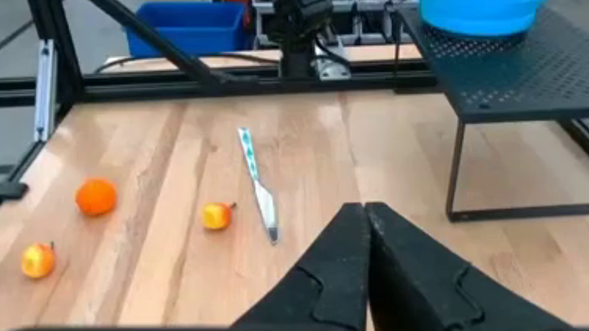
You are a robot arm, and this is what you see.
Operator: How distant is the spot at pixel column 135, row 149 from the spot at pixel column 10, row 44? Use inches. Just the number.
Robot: 120.1
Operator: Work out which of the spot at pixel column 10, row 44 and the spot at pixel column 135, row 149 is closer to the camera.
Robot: spot at pixel column 135, row 149
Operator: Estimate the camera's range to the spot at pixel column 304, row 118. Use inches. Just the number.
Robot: 29.1
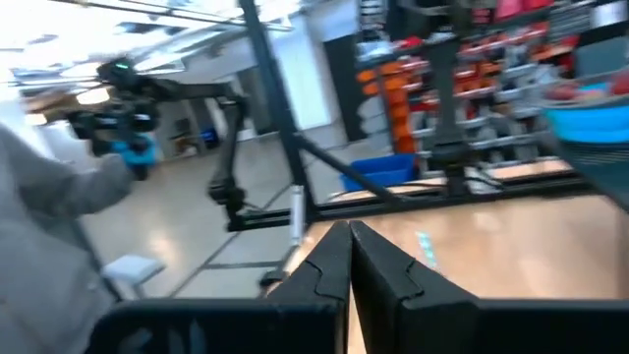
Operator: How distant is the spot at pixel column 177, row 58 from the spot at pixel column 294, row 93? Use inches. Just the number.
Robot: 75.8
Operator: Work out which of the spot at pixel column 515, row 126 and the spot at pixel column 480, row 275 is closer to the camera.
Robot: spot at pixel column 480, row 275
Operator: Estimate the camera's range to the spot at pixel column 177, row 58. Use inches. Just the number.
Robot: 195.4
